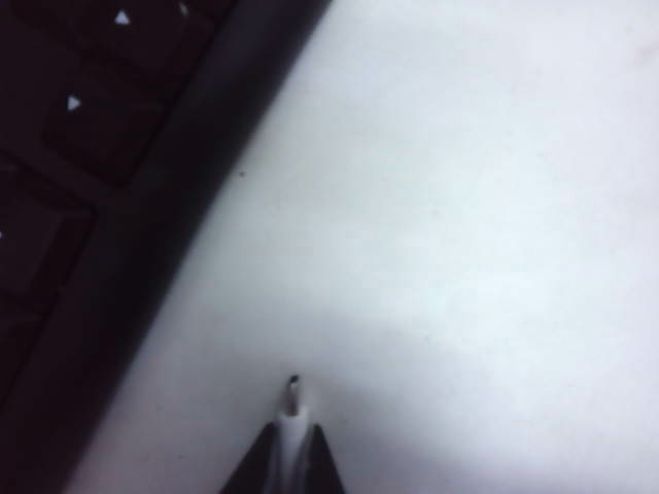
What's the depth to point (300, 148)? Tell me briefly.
10.3 cm, roughly.

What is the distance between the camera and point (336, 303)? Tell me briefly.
It's roughly 10.2 cm from the lens.

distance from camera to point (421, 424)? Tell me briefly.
Point (421, 424) sits about 10.0 cm away.

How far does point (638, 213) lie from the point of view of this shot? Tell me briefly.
9.4 cm from the camera.

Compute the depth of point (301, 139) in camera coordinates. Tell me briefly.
Around 10.3 cm.

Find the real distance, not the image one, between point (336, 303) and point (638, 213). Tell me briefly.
Approximately 6.4 cm.

